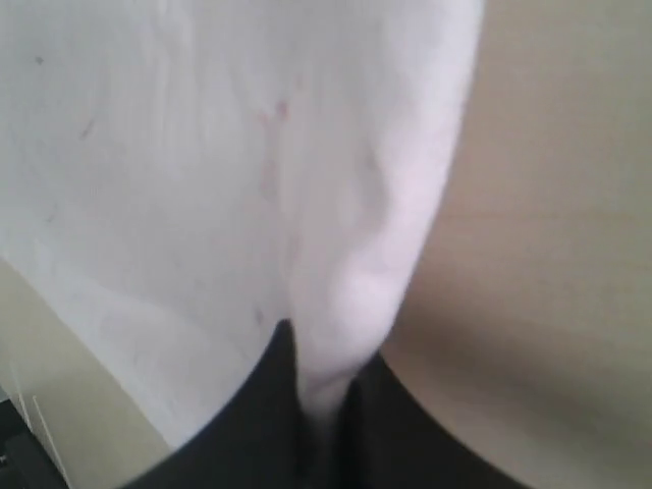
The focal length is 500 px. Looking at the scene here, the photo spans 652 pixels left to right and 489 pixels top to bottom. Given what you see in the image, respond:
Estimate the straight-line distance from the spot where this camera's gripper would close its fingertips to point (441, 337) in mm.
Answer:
29

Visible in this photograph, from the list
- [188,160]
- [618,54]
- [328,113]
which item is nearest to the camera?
[618,54]

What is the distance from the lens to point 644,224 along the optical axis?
0.084 metres

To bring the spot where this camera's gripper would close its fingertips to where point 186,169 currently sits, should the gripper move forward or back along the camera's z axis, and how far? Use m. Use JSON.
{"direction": "forward", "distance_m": 0.054}

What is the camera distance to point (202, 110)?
158 mm

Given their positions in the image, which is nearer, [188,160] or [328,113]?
[328,113]

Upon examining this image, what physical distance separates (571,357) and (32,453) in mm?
704

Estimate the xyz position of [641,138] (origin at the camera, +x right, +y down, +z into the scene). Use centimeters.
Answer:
(5.0, -1.4, 8.1)

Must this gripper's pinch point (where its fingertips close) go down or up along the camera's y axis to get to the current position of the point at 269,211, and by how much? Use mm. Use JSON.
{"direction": "up", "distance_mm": 36}

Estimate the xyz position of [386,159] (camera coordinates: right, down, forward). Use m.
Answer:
(0.014, -0.014, 0.111)

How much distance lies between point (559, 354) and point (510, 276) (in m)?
0.017

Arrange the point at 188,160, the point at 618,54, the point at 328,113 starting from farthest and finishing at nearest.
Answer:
the point at 188,160, the point at 328,113, the point at 618,54

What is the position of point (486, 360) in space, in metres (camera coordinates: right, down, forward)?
(0.036, 0.030, 0.111)

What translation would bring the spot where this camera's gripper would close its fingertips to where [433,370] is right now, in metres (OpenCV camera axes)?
(0.027, 0.004, 0.003)

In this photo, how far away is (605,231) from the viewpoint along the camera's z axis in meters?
0.089

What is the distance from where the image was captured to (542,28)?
8.5 centimetres

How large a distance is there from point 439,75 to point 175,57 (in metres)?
0.095

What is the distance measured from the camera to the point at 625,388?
0.094 m

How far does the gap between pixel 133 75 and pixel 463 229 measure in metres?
0.134

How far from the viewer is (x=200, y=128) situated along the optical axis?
16.1cm

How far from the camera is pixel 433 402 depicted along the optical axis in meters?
0.127

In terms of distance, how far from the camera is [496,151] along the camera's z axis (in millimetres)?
95

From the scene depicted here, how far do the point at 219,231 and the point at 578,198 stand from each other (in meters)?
0.114

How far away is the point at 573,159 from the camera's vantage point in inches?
3.47

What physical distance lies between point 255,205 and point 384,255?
0.049 metres

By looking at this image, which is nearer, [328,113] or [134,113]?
[328,113]

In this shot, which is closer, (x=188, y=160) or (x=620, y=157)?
(x=620, y=157)
